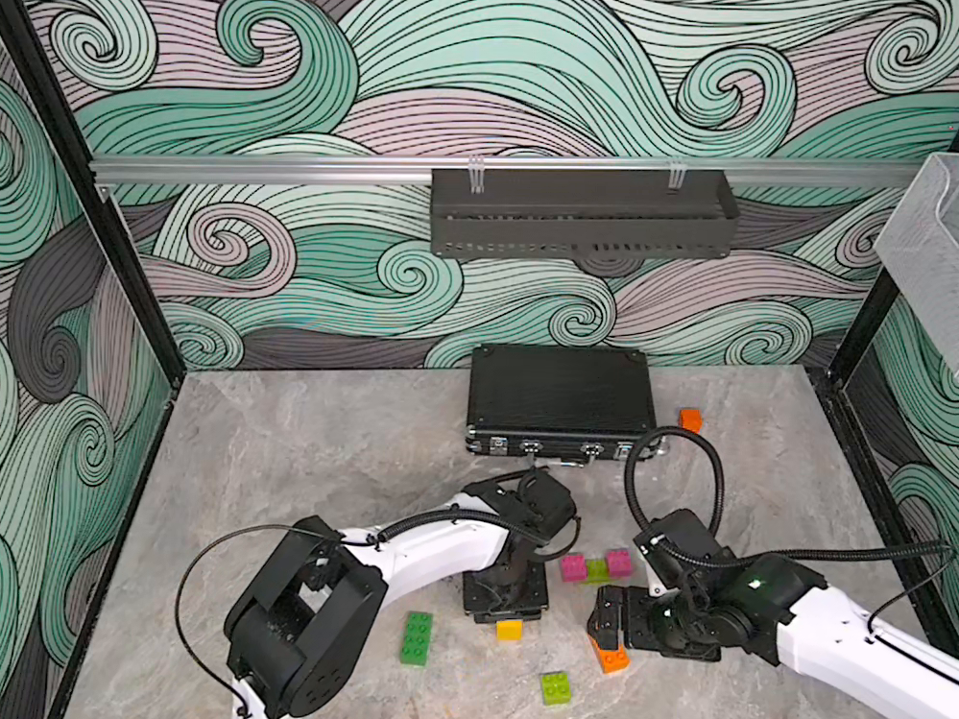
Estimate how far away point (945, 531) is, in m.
1.01
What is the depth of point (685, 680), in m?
0.89
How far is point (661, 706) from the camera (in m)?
0.87
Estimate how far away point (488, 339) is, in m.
1.22
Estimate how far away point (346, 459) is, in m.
1.12
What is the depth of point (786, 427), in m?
1.17
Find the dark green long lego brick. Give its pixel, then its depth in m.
(419, 633), 0.911 m
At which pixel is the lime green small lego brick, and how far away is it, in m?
(555, 687), 0.863 m
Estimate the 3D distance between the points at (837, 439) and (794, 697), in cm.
46.8
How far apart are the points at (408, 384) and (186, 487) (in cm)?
39.7
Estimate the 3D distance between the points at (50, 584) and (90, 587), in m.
0.09
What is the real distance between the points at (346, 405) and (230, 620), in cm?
68.2
